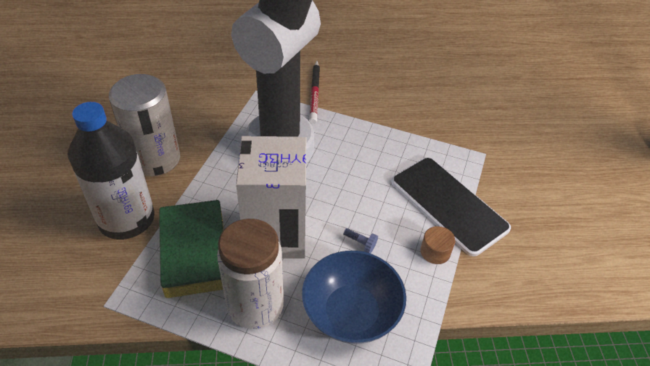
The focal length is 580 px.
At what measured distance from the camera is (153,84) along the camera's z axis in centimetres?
69.7

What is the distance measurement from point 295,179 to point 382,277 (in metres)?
0.16

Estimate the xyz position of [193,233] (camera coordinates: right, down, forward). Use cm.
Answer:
(-15.2, 5.8, 67.0)

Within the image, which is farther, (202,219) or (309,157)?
(309,157)

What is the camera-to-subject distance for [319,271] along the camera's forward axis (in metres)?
0.65

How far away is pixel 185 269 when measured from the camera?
0.64 meters

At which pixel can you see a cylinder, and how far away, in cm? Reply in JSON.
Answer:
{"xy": [437, 245], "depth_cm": 67.1}

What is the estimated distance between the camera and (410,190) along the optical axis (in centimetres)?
75.1

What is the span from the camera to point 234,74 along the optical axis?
907 millimetres

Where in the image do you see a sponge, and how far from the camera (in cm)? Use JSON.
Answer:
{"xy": [190, 248], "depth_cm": 65.6}

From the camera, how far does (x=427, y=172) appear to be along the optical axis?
773mm

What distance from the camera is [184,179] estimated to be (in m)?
0.76

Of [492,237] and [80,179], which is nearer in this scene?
[80,179]

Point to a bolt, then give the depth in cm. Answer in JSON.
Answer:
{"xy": [363, 240], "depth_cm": 68.7}

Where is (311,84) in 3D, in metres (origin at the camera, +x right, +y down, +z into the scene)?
(-0.021, -0.151, 0.897)

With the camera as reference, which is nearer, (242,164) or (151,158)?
(242,164)

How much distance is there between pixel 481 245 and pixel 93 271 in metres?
0.45

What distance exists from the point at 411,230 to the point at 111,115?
457 mm

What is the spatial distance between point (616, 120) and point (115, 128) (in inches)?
27.64

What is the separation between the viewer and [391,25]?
1.01 meters

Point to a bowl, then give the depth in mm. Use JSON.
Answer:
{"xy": [354, 296], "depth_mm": 651}
